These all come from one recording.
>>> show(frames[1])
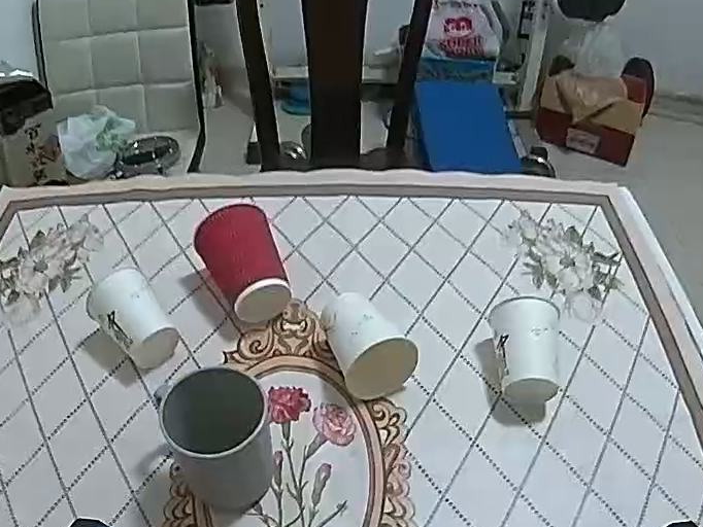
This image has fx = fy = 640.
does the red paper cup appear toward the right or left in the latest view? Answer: Left
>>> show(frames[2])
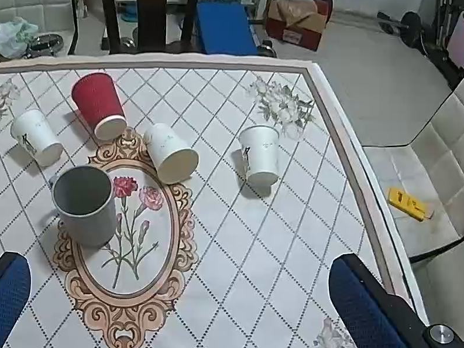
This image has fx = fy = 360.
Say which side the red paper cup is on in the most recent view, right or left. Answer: Left
